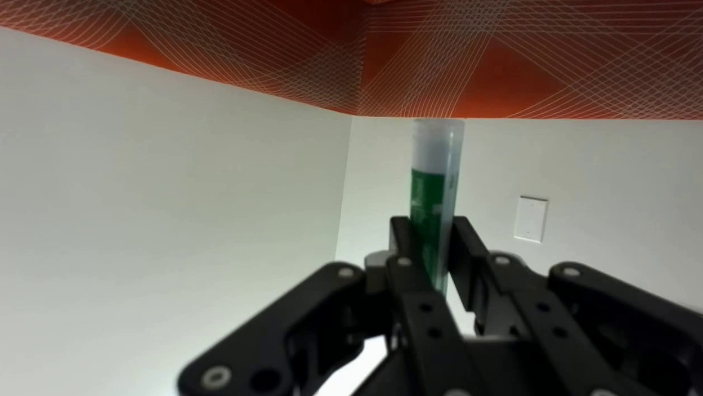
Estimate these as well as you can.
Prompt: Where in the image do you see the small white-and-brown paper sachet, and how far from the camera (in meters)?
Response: Not in the image.

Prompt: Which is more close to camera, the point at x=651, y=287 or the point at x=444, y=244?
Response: point at x=444, y=244

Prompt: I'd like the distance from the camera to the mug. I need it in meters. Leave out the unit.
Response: Mug not found.

